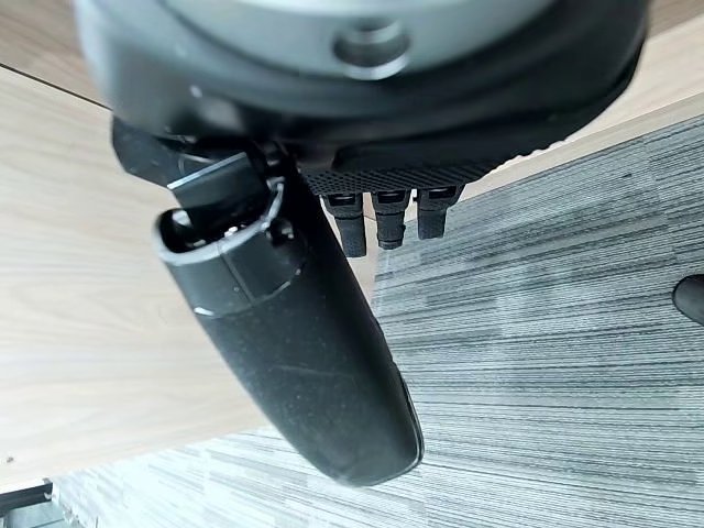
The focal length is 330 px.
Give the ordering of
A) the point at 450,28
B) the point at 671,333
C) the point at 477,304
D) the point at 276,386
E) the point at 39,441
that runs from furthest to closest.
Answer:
1. the point at 477,304
2. the point at 671,333
3. the point at 39,441
4. the point at 276,386
5. the point at 450,28

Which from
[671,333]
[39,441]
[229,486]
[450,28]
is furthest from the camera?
[229,486]

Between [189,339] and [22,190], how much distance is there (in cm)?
23.5

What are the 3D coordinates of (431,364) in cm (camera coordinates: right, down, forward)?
(17.3, 19.1, 70.8)

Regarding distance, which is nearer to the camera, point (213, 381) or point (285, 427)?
point (285, 427)

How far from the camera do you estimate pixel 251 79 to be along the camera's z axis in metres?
0.04

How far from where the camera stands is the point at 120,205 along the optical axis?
1.265ft

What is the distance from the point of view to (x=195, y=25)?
3.7 cm

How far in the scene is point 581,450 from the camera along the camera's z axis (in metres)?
0.51

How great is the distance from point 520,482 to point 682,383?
28.6 centimetres

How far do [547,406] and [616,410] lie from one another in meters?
0.09

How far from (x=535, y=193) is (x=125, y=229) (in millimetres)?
640

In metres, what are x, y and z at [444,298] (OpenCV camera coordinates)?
(0.199, 0.050, 0.701)

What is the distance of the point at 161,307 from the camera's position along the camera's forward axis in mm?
423

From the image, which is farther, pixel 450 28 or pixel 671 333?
pixel 671 333

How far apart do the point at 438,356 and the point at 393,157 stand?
690mm

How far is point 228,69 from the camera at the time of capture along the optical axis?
41 millimetres

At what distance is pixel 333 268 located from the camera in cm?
6.0

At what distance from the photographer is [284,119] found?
0.05m

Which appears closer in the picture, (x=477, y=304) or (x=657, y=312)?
(x=657, y=312)

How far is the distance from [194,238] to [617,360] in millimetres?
629

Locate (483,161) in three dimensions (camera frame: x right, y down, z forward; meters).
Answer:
(0.026, -0.023, 0.066)

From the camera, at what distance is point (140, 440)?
418mm
